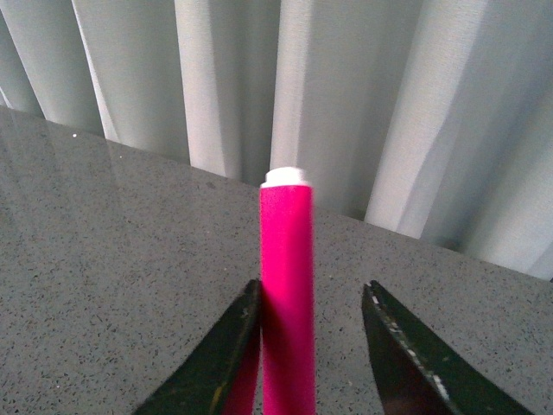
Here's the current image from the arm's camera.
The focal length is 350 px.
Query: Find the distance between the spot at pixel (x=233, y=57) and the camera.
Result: 374 millimeters
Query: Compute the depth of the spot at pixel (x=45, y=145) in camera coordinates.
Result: 478 millimeters
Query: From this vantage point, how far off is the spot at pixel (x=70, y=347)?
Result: 246 millimeters
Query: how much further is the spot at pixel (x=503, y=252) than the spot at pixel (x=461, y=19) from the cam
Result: 100 millimeters
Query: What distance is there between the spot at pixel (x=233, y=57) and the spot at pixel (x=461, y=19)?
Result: 223 millimeters
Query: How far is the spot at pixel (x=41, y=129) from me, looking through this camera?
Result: 517 millimeters
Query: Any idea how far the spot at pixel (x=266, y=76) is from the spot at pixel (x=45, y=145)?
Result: 331 millimeters
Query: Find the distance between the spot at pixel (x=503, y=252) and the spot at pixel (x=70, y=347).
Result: 396 millimeters
